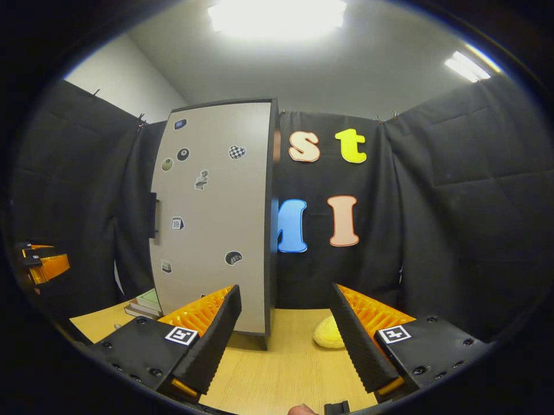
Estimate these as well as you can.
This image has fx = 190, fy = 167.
point (410, 320) vs point (341, 144) nearer - point (410, 320)
point (355, 142)-point (198, 170) closer to camera - point (198, 170)
measured depth of point (389, 186) - 93.5 cm
Euclidean distance point (355, 142) to point (389, 186) - 39.0 cm
point (363, 157) depth value - 103.5 cm
distance from camera to point (357, 271) - 93.4 cm
3D distance between point (410, 320) and point (357, 271) - 101.0 cm
